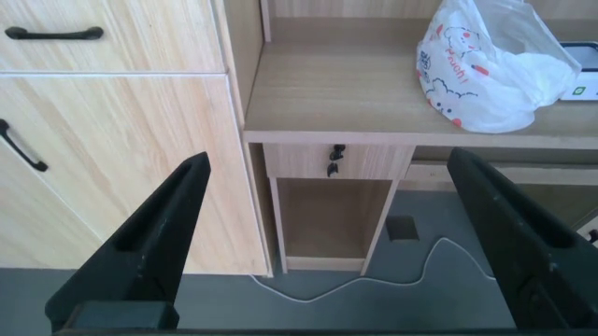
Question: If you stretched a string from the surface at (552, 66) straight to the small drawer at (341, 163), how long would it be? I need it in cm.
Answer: Roughly 34.5 centimeters

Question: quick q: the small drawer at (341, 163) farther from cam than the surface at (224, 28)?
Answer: Yes

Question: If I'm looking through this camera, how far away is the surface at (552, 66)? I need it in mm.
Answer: Roughly 444 millimeters

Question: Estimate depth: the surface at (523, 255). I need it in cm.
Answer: Roughly 8.5 centimeters

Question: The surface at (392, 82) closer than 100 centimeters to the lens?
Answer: Yes

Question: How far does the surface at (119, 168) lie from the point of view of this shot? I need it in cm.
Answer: Roughly 57.8 centimeters

